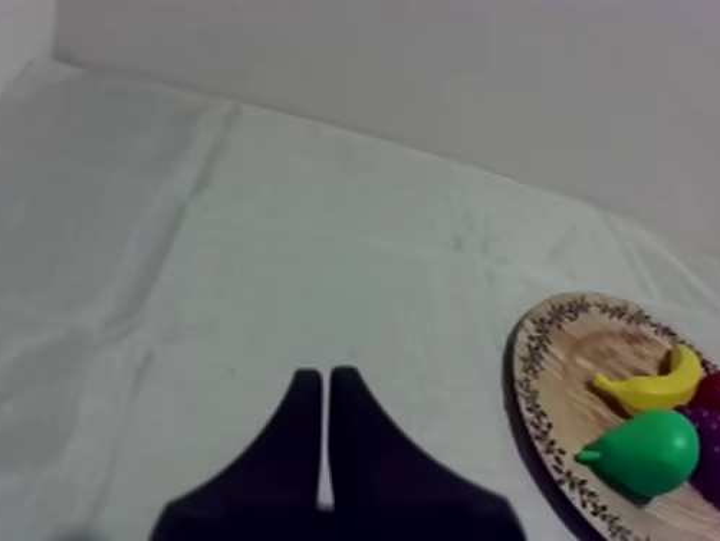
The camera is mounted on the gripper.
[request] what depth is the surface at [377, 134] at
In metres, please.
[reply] It's roughly 0.688 m from the lens.
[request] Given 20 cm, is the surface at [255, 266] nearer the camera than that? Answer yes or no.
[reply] No.
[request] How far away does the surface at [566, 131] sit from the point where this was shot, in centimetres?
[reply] It's 68.8 cm away.
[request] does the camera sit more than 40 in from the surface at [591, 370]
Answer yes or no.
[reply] No.
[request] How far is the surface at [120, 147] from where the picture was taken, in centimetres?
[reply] The surface at [120, 147] sits about 50.2 cm away.
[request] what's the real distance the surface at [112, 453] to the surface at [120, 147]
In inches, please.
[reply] That's roughly 13.2 in.
